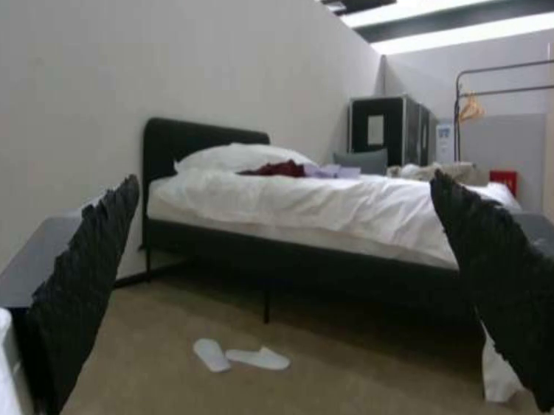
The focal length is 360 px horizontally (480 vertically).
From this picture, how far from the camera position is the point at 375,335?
5.619 ft

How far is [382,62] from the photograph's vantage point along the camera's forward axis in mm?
6075

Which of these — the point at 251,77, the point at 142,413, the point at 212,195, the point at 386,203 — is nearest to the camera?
the point at 142,413

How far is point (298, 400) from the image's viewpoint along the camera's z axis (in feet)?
4.089

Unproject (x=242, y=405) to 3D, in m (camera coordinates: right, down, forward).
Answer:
(-0.117, 0.494, 1.205)

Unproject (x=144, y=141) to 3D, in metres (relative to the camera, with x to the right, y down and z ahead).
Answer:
(-0.853, -0.321, 2.264)

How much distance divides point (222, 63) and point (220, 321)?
5.412 feet

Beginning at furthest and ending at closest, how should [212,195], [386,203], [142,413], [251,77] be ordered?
1. [251,77]
2. [212,195]
3. [386,203]
4. [142,413]

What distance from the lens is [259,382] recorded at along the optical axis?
4.379ft

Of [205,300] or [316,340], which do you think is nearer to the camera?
[316,340]

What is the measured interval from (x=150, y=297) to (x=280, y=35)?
233.4cm

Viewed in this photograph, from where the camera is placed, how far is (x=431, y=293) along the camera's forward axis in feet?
4.557

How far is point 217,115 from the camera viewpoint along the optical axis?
9.236ft

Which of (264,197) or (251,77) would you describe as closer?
(264,197)

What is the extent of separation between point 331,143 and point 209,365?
3.514 m

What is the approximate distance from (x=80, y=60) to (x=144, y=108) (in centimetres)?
44.3

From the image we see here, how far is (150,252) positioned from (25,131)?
938 mm

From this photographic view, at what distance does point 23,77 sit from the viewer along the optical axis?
165.9cm

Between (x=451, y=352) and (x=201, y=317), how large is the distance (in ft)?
3.835

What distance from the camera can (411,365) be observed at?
58.47 inches

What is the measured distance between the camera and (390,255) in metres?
1.448

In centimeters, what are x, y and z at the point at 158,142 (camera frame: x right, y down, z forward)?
(-78.4, -32.1, 231.7)
